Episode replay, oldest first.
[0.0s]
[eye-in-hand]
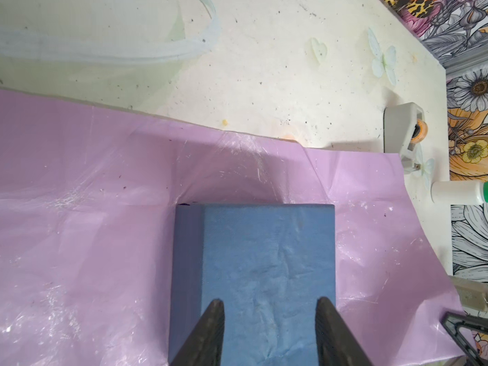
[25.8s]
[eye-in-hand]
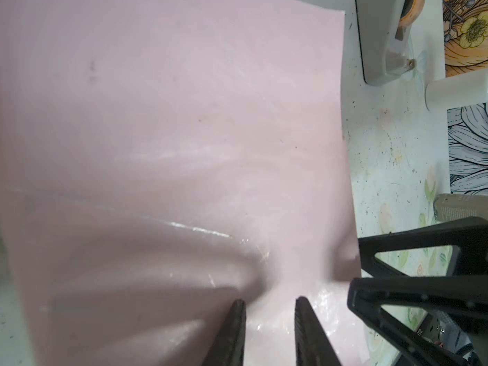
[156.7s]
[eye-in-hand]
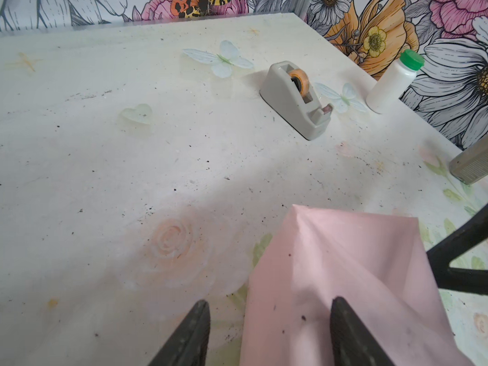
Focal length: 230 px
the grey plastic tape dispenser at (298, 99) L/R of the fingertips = Right.
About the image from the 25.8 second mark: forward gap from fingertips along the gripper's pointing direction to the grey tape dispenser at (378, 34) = 0.246 m.
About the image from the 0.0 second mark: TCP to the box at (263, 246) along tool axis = 0.073 m.
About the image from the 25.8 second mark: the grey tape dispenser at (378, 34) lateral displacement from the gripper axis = Right: 0.127 m.
